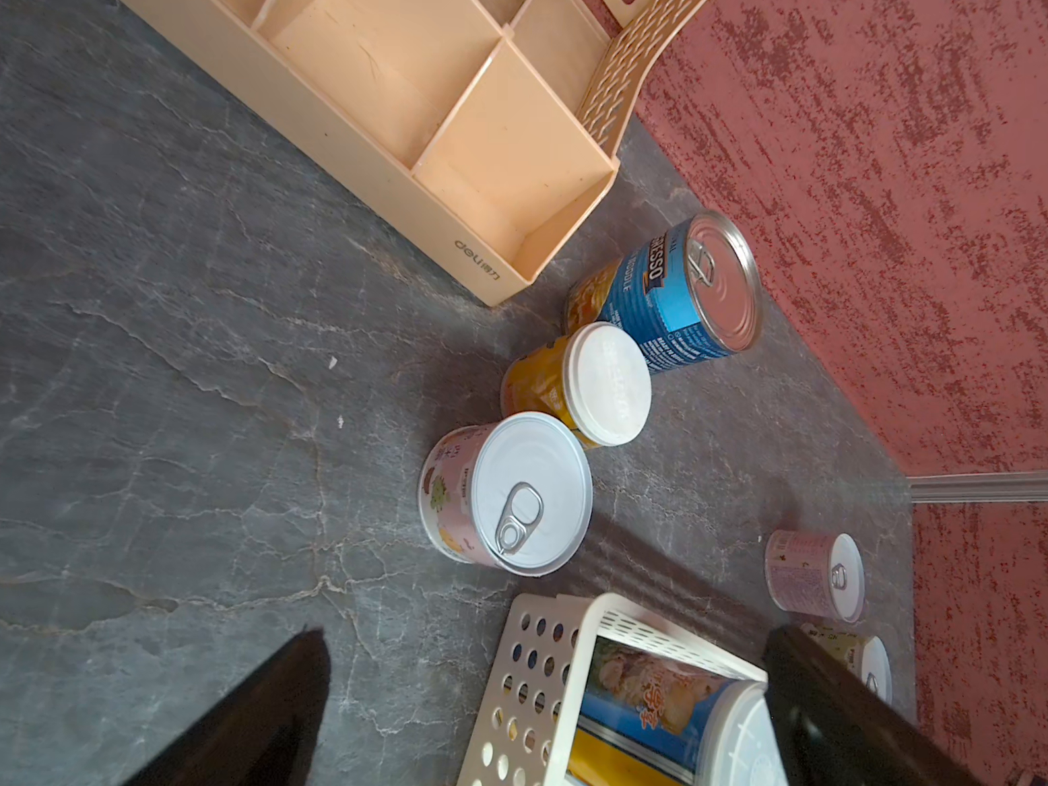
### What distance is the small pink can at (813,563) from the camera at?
42.8 cm

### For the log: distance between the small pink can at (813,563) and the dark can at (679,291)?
31.8 cm

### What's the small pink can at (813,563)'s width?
9.5 cm

